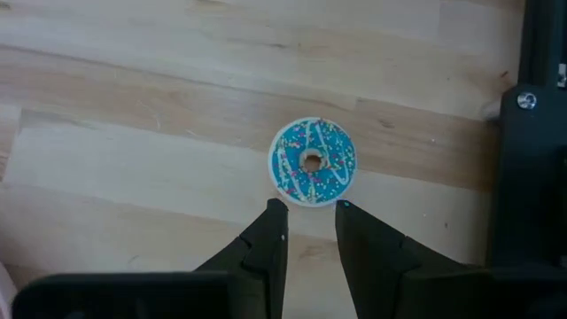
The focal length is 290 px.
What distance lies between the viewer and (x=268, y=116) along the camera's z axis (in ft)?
0.546

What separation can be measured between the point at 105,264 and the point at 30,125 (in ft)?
0.297

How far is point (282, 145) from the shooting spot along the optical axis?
14.6 centimetres

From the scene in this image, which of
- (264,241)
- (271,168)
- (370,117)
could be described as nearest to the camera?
(264,241)

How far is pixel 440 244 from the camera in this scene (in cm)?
16.3

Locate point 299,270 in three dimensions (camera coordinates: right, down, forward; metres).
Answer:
(0.007, 0.061, 0.158)

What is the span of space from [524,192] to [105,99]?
23.7 cm

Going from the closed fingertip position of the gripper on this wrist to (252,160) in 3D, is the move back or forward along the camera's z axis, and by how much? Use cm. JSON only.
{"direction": "forward", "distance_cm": 5.5}

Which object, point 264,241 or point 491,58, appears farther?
point 491,58

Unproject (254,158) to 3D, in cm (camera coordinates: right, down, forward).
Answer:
(-1.8, -0.2, 16.4)

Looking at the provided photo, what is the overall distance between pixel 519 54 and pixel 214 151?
0.194m

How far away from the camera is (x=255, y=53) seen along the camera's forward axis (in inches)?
6.69

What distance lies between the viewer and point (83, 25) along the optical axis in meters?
0.168

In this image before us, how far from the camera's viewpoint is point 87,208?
0.520 feet

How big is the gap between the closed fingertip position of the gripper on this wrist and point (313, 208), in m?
0.053

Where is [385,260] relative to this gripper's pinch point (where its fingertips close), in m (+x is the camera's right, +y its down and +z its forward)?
(0.012, 0.004, -0.045)

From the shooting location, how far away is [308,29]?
0.172 meters

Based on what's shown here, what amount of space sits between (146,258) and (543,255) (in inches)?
8.27

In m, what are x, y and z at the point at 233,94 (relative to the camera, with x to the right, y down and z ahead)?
(-0.031, -0.039, 0.167)

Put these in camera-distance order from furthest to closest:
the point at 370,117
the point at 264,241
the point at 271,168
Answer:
1. the point at 370,117
2. the point at 271,168
3. the point at 264,241

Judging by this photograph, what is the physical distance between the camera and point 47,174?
0.160 metres

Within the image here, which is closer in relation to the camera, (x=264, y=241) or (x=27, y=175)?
(x=264, y=241)

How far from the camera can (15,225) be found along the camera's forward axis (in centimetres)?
15.6

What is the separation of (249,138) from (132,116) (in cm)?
6.9

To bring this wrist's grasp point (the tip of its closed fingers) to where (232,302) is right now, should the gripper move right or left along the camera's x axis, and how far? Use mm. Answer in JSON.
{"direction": "left", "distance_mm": 17}

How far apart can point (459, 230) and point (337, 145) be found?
89 mm
